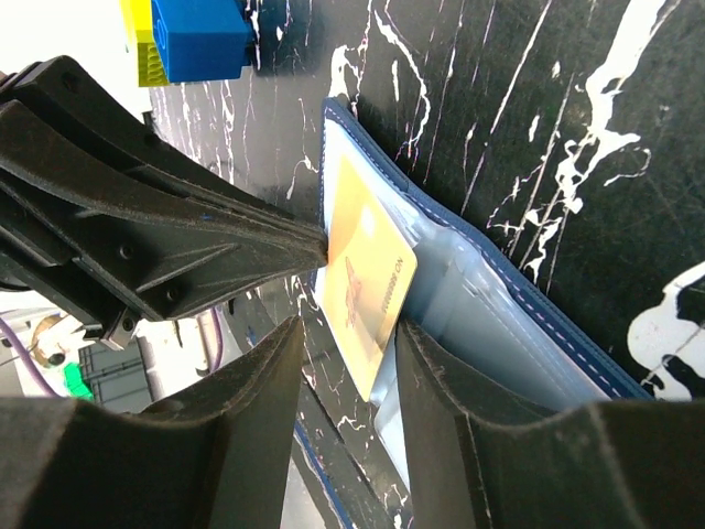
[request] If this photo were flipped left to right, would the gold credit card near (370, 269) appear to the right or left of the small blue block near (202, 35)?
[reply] left
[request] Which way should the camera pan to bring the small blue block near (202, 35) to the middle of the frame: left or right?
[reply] left
